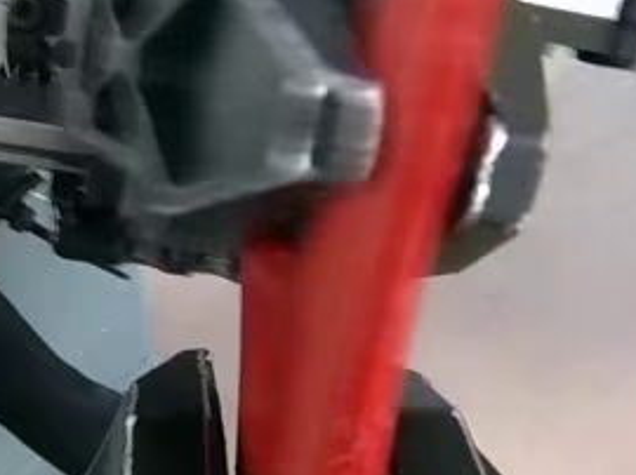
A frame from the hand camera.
Operator: What is the depth value of pixel <328, 297>? Roughly is fine.
Robot: It's about 0.06 m away.
Operator: I'm wondering how far the red bottle opener near <380, 273> is from pixel <177, 431>. Roughly is fine.
Robot: Close to 0.02 m.
Operator: Let me know the depth of the red bottle opener near <380, 273>. Roughly is fine.
Robot: That's 0.06 m.
Operator: What's the range from the camera to pixel <177, 431>? Roughly is fine.
Robot: Somewhere near 0.07 m.
